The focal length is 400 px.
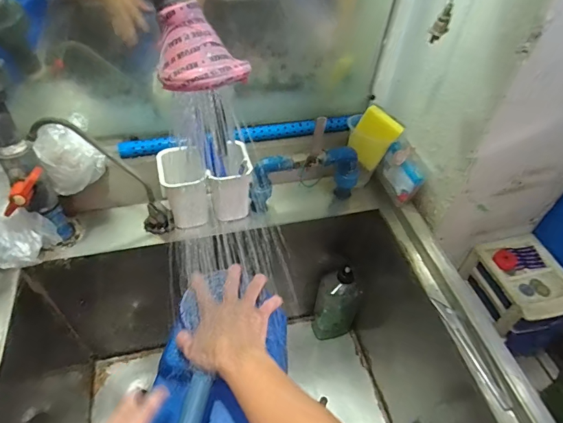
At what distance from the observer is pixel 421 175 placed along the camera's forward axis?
68.7cm

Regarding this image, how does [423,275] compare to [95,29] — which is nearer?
[423,275]

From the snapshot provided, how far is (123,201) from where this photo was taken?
73.3 cm

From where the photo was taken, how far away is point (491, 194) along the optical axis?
0.669 metres

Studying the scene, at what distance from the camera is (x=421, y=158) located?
69.5cm

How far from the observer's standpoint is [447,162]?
0.642 meters

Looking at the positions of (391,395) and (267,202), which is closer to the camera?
(267,202)

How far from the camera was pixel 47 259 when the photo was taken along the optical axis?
0.642m

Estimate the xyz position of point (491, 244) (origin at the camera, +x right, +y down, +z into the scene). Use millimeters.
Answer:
(436, 69, 821)

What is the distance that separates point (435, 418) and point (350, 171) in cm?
57.8

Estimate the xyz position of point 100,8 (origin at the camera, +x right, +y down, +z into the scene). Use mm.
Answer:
(-519, -582, 1137)

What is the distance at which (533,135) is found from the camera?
58.9 cm

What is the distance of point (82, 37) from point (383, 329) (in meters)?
1.168

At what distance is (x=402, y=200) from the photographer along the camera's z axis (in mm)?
716

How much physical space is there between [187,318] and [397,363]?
62.5cm

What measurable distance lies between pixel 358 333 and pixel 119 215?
65.1 cm

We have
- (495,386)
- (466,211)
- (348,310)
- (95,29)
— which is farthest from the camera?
(95,29)

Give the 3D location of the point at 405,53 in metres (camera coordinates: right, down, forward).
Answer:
(0.219, -0.280, 0.701)

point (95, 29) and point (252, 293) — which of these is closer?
point (252, 293)

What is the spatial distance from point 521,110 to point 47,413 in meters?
1.090

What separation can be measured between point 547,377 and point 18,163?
1002 mm

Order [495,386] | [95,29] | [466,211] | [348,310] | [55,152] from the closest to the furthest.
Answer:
[495,386]
[55,152]
[466,211]
[348,310]
[95,29]

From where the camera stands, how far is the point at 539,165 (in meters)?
0.646
